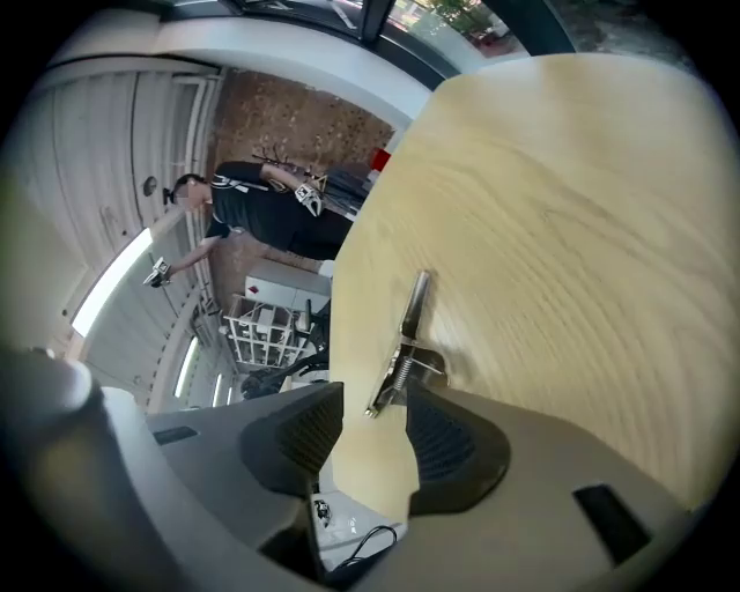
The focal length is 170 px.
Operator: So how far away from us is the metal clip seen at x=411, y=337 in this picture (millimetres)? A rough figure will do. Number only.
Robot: 165
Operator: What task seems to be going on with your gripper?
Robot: You seem to be picking up or placing a metal clip-like object at the wooden surface.
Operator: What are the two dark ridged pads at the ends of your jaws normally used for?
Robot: Gripping objects
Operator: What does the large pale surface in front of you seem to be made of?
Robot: Wood or wood laminate
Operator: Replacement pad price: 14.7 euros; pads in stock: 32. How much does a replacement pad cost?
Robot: A replacement pad costs 14.7 euros.
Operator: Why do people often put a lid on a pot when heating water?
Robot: A lid keeps heat in, so the water boils faster.
